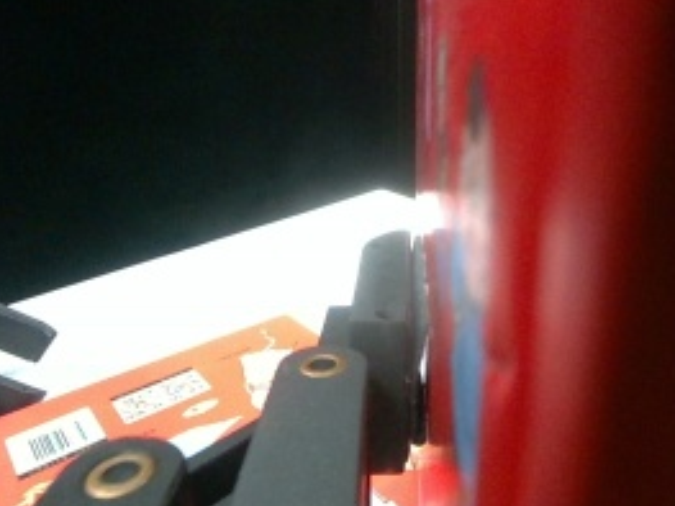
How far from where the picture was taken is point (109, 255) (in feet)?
3.968

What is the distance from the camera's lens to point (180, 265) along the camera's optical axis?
1.570ft

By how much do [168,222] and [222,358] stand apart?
3.327ft

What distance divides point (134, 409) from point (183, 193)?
41.22 inches

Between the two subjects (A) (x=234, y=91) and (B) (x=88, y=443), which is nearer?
(B) (x=88, y=443)

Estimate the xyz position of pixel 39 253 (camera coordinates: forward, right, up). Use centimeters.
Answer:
(111.8, -55.3, 0.1)

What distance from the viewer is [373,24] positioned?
1445mm

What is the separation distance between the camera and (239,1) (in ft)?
4.026

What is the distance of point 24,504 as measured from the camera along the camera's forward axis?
0.228m

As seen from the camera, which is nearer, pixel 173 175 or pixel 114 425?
pixel 114 425

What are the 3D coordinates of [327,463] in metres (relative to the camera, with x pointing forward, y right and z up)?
(0.063, -0.001, -0.023)

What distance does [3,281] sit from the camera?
3.590 feet

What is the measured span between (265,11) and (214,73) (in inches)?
7.47

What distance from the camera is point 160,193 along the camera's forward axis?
4.069 ft

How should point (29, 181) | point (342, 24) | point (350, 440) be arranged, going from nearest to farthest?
point (350, 440), point (29, 181), point (342, 24)

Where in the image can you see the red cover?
(655, 250)

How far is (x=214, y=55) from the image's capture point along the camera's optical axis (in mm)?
1227

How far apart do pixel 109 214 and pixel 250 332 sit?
3.104ft
